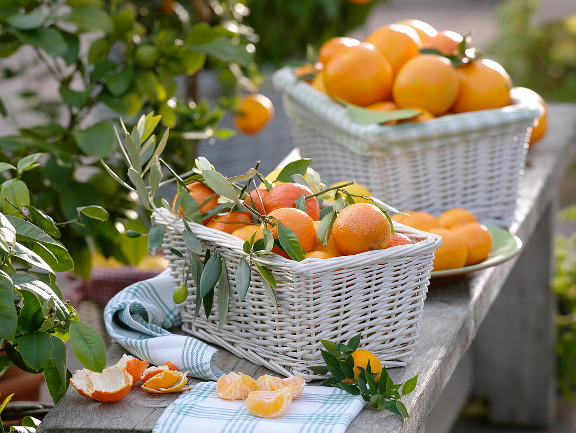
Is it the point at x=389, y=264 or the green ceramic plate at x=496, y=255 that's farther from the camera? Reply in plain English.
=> Of the point at x=389, y=264 and the green ceramic plate at x=496, y=255, the one farther from the camera is the green ceramic plate at x=496, y=255.
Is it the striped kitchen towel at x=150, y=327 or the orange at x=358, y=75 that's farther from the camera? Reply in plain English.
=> Of the striped kitchen towel at x=150, y=327 and the orange at x=358, y=75, the one farther from the camera is the orange.
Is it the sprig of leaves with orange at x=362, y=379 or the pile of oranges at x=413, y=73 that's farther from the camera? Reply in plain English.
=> Of the sprig of leaves with orange at x=362, y=379 and the pile of oranges at x=413, y=73, the one farther from the camera is the pile of oranges.
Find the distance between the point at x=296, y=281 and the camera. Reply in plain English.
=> The distance from the camera to the point at x=296, y=281 is 107.1 centimetres.
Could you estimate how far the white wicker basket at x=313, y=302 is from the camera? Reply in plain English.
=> The distance from the camera to the white wicker basket at x=313, y=302 is 108.0 centimetres.
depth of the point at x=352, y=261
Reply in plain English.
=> The depth of the point at x=352, y=261 is 106.9 centimetres.
